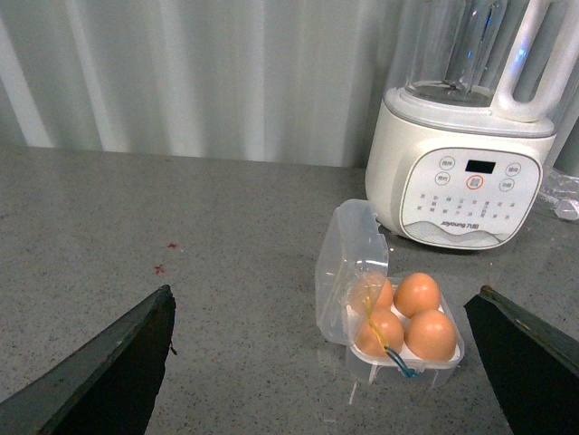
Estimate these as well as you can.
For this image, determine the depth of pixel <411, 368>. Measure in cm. 29.2
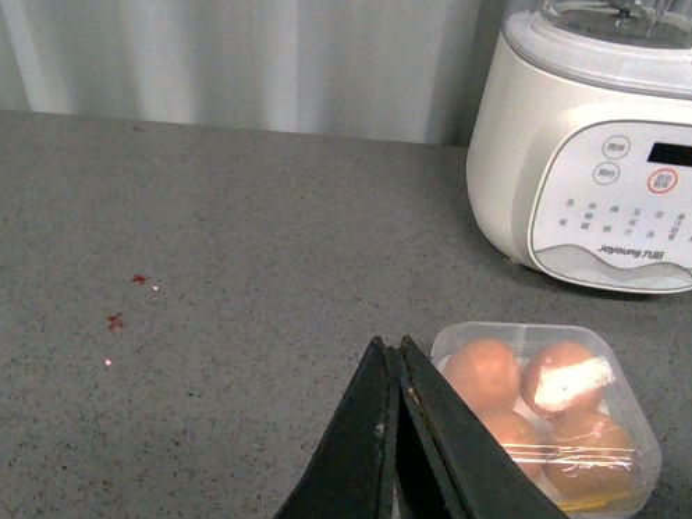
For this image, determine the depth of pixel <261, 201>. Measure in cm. 52.4
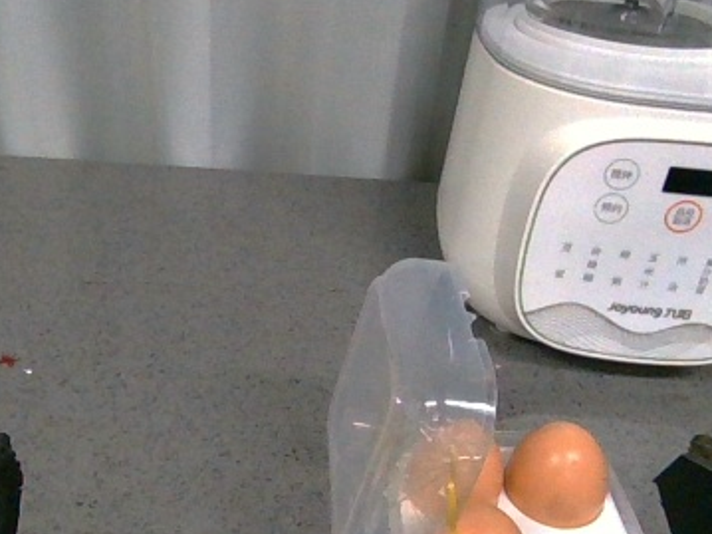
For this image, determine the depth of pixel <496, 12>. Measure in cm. 50.8
